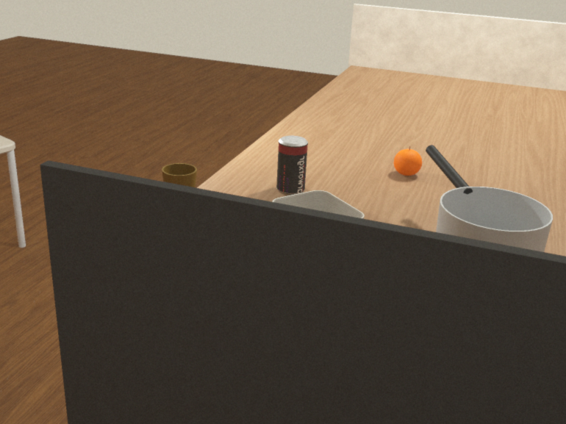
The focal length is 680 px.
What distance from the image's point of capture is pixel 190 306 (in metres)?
1.030

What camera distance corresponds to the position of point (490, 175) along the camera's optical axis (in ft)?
5.643

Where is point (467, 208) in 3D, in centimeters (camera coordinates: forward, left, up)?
(135.0, -36.7, 0.7)

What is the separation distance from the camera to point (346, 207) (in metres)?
1.343

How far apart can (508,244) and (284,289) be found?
440mm

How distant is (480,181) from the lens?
168.4 centimetres

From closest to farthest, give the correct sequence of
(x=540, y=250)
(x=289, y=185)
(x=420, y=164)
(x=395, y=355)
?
1. (x=395, y=355)
2. (x=540, y=250)
3. (x=289, y=185)
4. (x=420, y=164)

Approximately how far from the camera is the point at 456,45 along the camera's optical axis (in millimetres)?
2662

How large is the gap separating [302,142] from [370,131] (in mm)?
559

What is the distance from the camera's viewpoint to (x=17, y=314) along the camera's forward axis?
240.7 cm

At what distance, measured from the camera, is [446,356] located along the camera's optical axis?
0.915 m

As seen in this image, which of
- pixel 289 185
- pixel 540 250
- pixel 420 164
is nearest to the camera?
pixel 540 250

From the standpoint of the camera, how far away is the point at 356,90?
8.055 ft

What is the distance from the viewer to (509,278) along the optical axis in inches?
33.20

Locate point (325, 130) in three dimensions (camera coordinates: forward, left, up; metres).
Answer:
(2.000, -0.125, 0.241)

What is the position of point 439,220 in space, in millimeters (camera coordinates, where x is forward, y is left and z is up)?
(1255, -290, -16)

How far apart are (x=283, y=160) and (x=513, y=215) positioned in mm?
503

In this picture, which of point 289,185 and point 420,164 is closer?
point 289,185

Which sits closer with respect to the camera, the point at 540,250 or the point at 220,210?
the point at 220,210

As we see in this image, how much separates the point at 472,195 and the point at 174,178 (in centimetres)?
58.7

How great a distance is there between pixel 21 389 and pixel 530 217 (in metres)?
1.561

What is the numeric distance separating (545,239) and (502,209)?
0.500 feet
